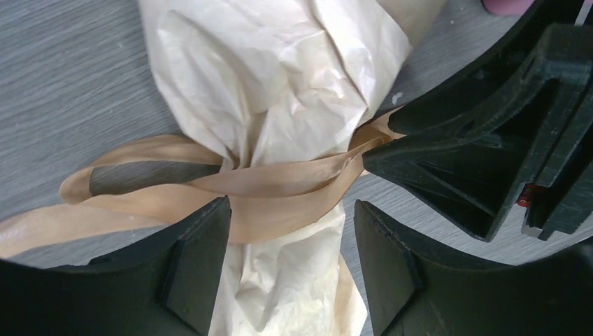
how far is the tan ribbon in front of gripper along the direction its pointing
Answer in centimeters. No need to be exact.
=> 1
